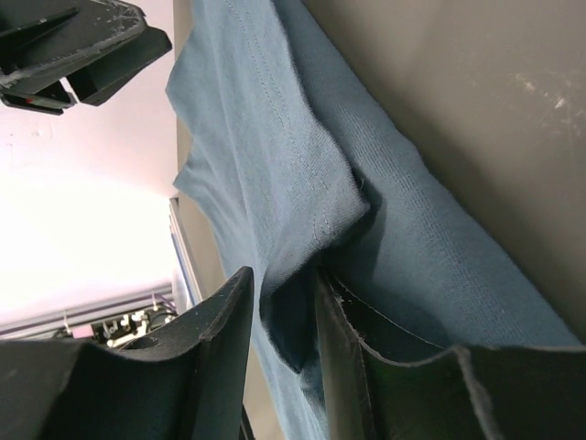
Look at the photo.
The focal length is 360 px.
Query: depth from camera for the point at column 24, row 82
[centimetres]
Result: 19.5 cm.
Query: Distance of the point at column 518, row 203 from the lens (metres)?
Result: 0.078 m.
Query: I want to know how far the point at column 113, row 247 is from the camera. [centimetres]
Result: 67.0 cm.
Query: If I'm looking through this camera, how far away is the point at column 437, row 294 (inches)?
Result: 3.4 in.
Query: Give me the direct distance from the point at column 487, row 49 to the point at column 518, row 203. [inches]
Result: 1.4 in.
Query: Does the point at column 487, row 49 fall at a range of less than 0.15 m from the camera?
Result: Yes.
